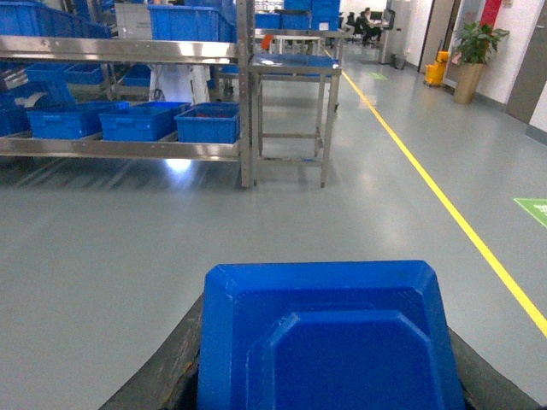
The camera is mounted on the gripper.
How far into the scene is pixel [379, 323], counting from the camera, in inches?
2.5 inches

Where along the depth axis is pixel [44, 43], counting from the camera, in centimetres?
171.9 centimetres

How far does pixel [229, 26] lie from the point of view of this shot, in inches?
76.8 inches

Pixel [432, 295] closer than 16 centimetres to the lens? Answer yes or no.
yes

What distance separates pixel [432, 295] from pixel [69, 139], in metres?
2.358 metres

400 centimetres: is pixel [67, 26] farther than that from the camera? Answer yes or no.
no

